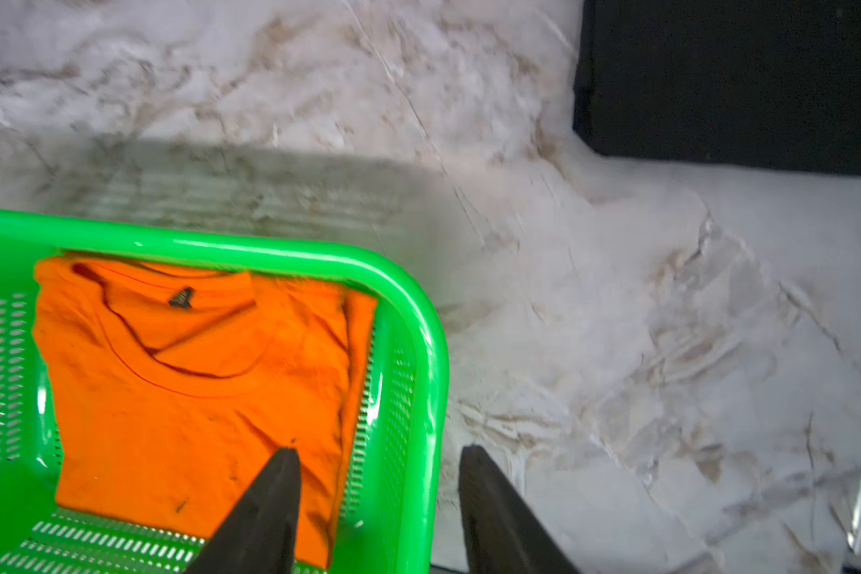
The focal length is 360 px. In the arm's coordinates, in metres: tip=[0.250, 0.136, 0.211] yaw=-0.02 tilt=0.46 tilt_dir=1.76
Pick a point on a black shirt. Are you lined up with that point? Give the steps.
Black shirt: pixel (740, 48)
Spot straight below the gripper: (404, 346)
Error right in the image ≈ 0.230 m
Error up in the image ≈ 0.186 m
Image right, in the arm's axes = (cos(yaw), sin(yaw)) = (cos(-0.02), sin(-0.02)) = (1.000, -0.020)
Image up, in the arm's axes = (-sin(yaw), cos(yaw)) = (0.020, 1.000)
Move = error right * image right + error up * image up = 0.230 * (1.000, -0.020) + 0.186 * (0.020, 1.000) = (0.234, 0.181) m
New position = tip + move = (0.250, 0.136) + (0.234, 0.181) = (0.484, 0.317) m
Length of the move = sqrt(0.234^2 + 0.181^2) = 0.296 m
Lined up (within 0.02 m)? 0.296 >= 0.02, so no
